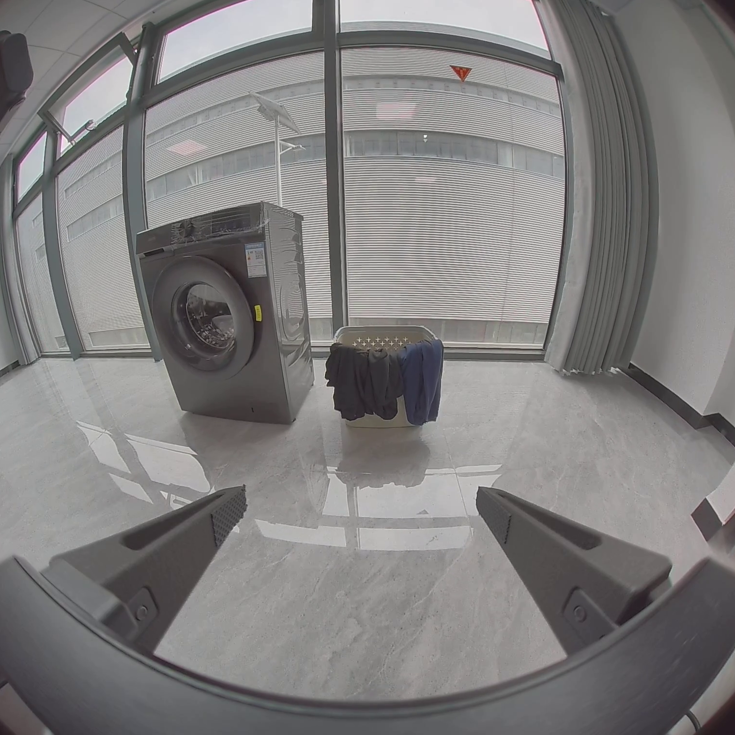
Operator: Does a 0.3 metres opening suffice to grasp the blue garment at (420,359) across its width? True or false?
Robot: true
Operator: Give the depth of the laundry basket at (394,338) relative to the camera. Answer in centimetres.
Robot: 107.4 centimetres
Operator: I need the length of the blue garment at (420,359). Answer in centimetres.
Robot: 27.4 centimetres
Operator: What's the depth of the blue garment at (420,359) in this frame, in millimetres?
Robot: 816 millimetres
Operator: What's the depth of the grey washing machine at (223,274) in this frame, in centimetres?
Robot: 72.2 centimetres
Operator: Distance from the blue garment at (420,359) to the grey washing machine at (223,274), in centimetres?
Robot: 69.4 centimetres
